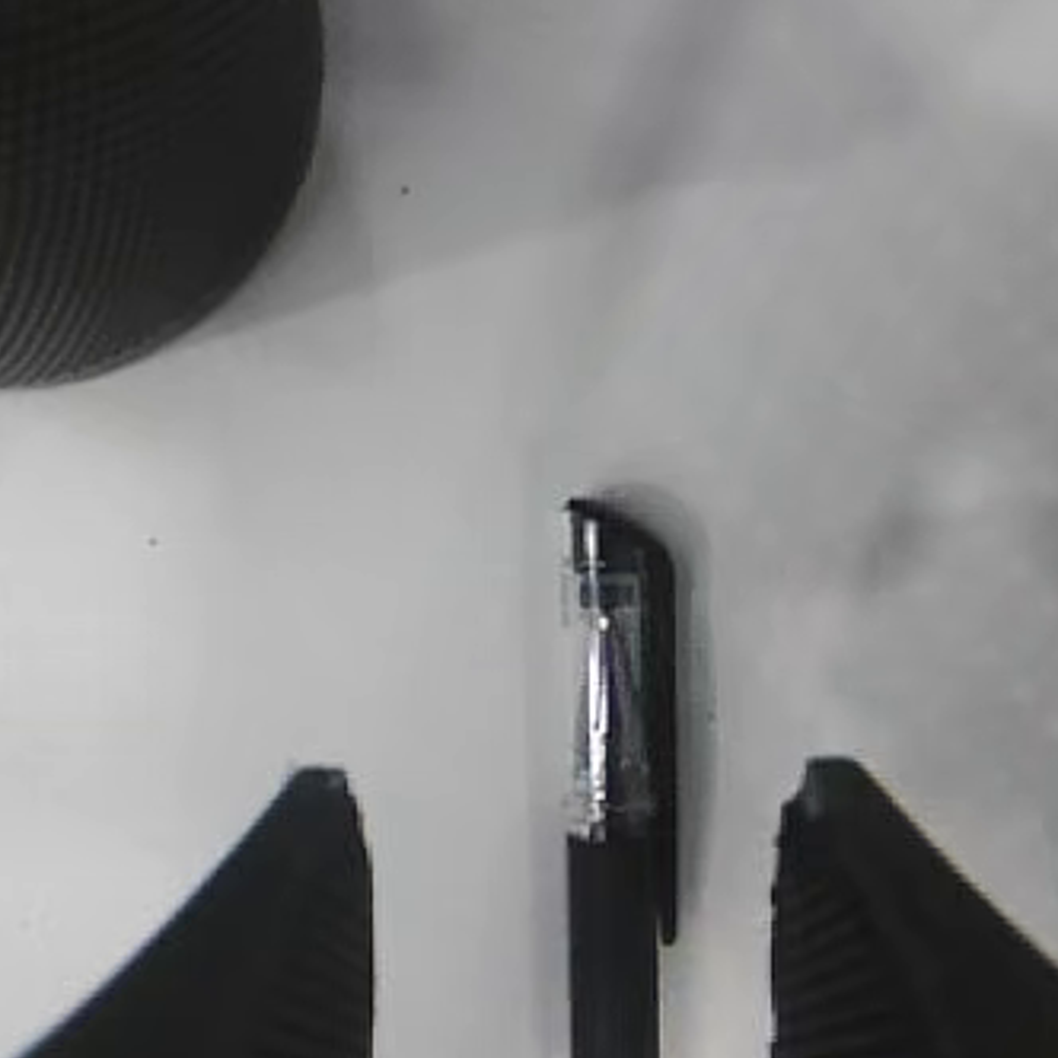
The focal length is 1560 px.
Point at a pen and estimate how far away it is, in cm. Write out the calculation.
Position in the image: (619, 572)
Endpoints: (568, 903), (677, 903)
Apparent size = 677 - 568 = 109 px
Physical size ~ 1.3 cm
Depth = focal length * physical size / apparent size = 1560 * 1.3 / 109 = 18.6 cm
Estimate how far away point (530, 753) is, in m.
0.185
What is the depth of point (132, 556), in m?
0.186
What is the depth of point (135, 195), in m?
0.138
